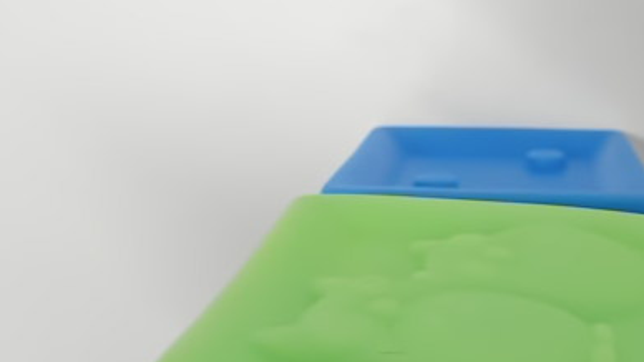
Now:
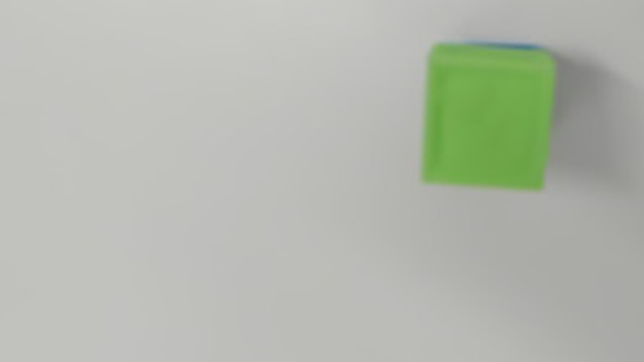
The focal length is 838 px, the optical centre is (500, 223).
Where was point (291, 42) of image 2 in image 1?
out of view
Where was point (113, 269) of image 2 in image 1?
out of view
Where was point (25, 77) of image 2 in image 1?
out of view
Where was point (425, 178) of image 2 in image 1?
out of view
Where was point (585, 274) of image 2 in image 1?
out of view
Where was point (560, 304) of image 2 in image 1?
out of view
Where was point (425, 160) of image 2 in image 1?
out of view
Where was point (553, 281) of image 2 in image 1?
out of view
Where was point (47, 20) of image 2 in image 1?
out of view
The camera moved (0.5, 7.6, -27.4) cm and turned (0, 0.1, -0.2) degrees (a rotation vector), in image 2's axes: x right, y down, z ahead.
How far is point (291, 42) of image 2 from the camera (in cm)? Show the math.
In image 1: out of view, so can't triangulate
Depth ≈ 45.0 cm
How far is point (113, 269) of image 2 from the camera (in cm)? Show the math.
In image 1: out of view, so can't triangulate
Depth ≈ 48.5 cm
